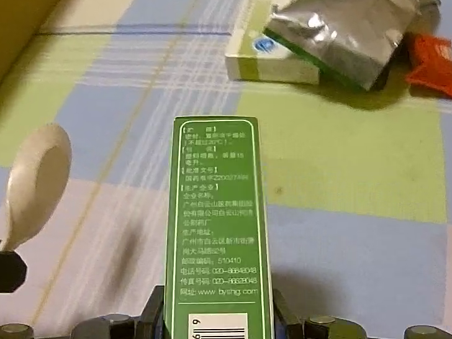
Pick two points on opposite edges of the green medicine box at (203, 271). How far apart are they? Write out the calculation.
Real span ≈ 2.6 cm
Edges: (165, 272), (270, 271)
Apparent span = sqrt((270 - 165)^2 + (272 - 271)^2) = 105 px
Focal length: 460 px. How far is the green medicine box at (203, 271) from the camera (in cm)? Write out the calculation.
Depth = focal length * real span / apparent span = 460 * 2.6 / 105 = 11.4 cm
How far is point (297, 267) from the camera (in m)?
0.248
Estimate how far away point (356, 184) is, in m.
0.275
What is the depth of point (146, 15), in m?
0.427
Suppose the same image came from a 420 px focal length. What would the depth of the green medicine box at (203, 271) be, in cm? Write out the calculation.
Depth = focal length * real span / apparent span = 420 * 2.6 / 105 = 10.4 cm
